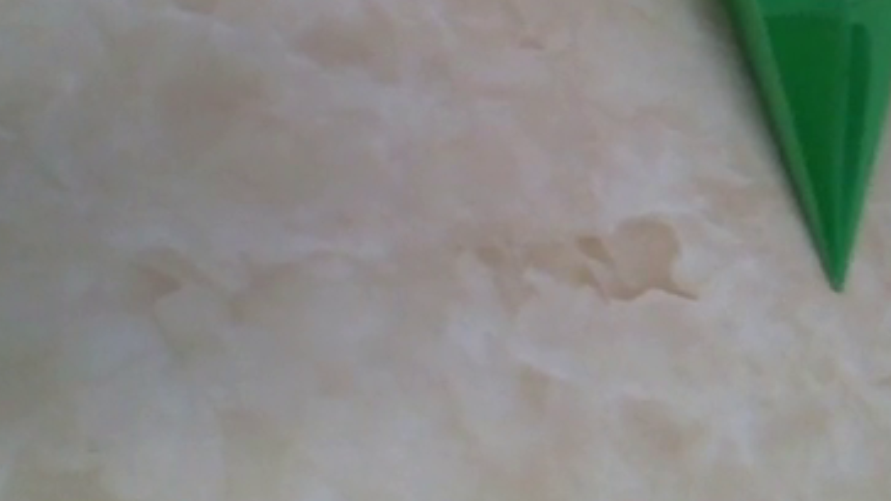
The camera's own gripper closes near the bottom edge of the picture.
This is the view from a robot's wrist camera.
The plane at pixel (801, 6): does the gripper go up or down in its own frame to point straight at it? Move the gripper down.
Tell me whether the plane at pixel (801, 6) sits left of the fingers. no
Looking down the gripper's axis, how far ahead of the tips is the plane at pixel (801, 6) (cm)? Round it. The plane at pixel (801, 6): 27 cm.
